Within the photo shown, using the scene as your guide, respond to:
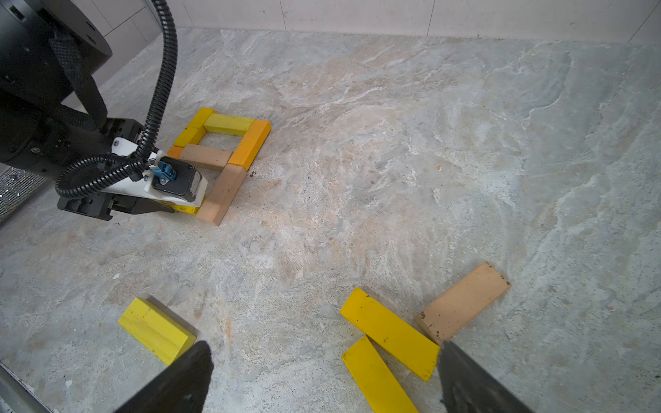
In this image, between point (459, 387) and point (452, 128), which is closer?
point (459, 387)

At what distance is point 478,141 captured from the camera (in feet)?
1.032

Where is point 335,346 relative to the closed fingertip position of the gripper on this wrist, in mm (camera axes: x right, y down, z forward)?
(14, 67, 134)

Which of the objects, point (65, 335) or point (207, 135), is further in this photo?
point (207, 135)

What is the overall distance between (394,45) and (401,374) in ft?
1.653

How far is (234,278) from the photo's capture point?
277mm

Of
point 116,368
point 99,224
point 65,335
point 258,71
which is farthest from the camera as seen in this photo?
point 258,71

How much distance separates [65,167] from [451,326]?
374 mm

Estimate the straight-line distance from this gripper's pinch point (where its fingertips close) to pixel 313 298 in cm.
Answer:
16.1

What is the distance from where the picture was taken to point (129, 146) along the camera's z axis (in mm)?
229

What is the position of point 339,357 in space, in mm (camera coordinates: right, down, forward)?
(19, 124, 224)

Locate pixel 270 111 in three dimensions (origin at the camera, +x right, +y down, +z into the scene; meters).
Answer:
(-0.089, -0.179, 0.411)

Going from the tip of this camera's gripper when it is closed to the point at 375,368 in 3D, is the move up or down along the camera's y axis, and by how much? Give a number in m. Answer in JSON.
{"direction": "down", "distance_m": 0.073}

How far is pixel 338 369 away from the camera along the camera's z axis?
0.722 ft

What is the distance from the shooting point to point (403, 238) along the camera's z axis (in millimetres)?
268

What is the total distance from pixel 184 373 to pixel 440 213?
0.915ft

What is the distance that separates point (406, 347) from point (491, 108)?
335 mm

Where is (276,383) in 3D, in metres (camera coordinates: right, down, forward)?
(-0.042, 0.147, 0.222)

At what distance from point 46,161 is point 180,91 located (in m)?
0.355

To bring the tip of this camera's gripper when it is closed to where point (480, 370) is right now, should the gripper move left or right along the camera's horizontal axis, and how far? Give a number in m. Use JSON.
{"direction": "right", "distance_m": 0.051}

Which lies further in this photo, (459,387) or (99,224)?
(99,224)

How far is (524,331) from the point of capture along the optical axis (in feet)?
0.696

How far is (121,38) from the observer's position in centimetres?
63.8

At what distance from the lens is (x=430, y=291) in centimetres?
23.9

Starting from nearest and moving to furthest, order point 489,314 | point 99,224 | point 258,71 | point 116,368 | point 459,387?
point 459,387 < point 489,314 < point 116,368 < point 99,224 < point 258,71

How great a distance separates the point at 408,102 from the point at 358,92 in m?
0.087

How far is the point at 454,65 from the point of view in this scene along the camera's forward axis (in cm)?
39.1
